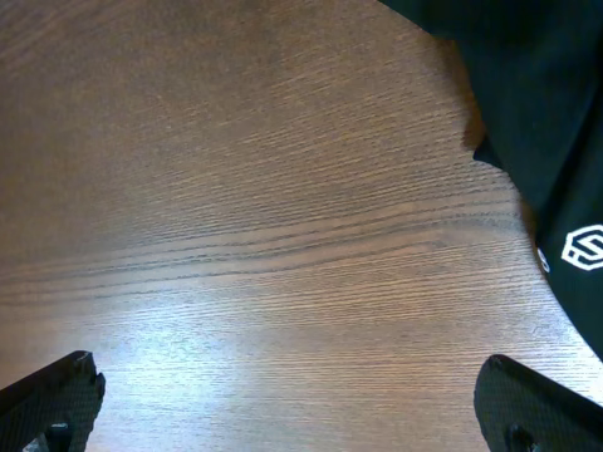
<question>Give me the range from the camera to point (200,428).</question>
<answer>33.4 cm from the camera.</answer>
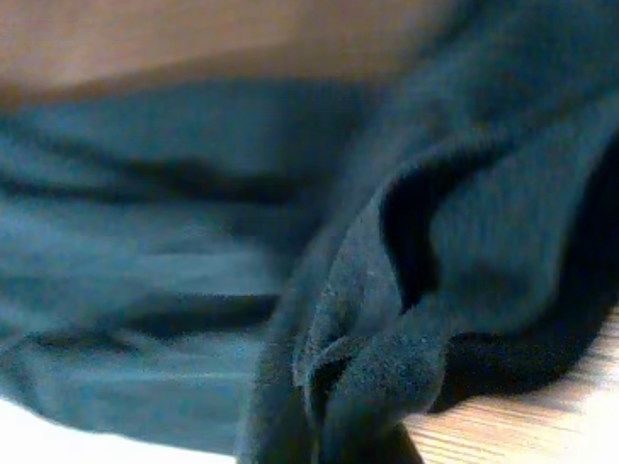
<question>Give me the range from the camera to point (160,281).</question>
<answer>23.1 cm from the camera.</answer>
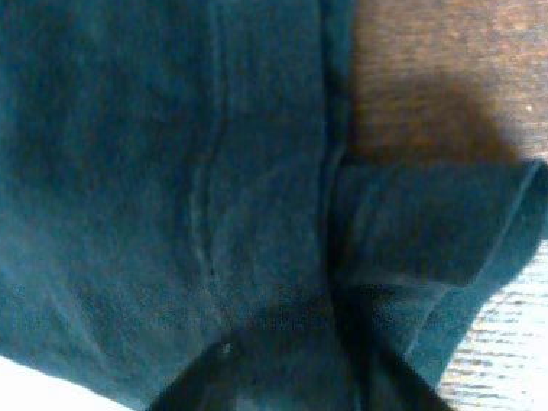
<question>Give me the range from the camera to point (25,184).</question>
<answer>11.8 cm from the camera.</answer>
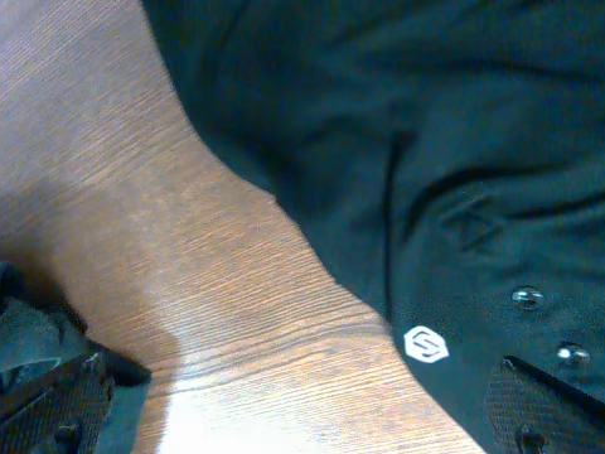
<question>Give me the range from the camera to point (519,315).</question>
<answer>20.6 cm from the camera.</answer>
